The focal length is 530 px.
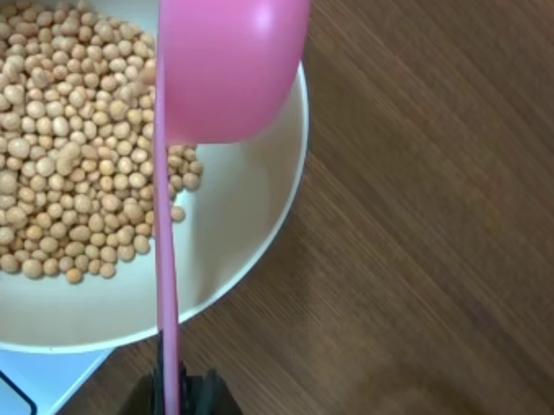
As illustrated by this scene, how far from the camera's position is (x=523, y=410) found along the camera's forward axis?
33.2cm

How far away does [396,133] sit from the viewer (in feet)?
1.099

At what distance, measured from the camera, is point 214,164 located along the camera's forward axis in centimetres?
23.1

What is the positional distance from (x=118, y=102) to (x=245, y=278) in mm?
117

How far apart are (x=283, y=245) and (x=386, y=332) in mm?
75

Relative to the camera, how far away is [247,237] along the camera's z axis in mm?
187

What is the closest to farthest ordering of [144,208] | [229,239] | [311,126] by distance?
[229,239] → [144,208] → [311,126]

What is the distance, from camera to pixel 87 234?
0.676 ft

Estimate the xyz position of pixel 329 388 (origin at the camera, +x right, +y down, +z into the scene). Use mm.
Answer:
(26, 95, 287)

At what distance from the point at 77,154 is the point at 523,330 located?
28.0 cm

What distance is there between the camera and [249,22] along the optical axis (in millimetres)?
108

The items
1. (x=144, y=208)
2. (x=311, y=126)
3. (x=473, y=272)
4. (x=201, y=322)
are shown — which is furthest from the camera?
(x=473, y=272)

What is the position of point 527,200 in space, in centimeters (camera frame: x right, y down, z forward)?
(15.3, -0.5, 36.4)

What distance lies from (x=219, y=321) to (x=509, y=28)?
0.922 feet

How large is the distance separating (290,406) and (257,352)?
32mm

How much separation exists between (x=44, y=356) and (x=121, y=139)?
0.099 meters

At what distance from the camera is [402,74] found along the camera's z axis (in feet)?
1.135

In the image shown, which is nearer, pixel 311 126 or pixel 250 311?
pixel 250 311

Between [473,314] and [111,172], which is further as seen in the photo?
[473,314]

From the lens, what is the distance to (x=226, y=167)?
225mm

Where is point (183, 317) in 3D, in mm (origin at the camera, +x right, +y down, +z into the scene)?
(-29, 35, 163)

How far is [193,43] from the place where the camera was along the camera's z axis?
10.8 centimetres
